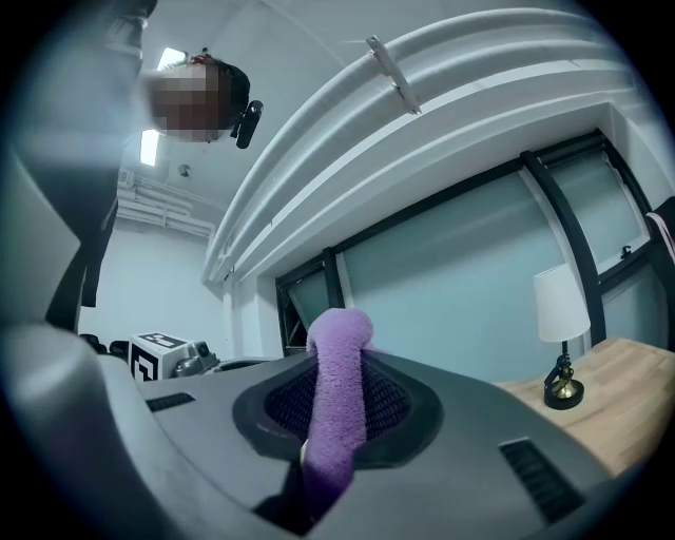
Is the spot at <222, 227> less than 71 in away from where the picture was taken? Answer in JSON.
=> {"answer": true}
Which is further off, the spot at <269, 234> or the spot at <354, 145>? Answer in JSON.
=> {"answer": "spot at <269, 234>"}
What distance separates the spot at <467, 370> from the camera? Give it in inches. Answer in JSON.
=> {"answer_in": 27.0}
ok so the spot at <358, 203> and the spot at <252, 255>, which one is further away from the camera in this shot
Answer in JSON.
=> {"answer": "spot at <252, 255>"}
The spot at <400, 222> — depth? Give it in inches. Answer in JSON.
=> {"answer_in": 42.1}
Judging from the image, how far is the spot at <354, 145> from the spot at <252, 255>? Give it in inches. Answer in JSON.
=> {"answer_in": 58.2}
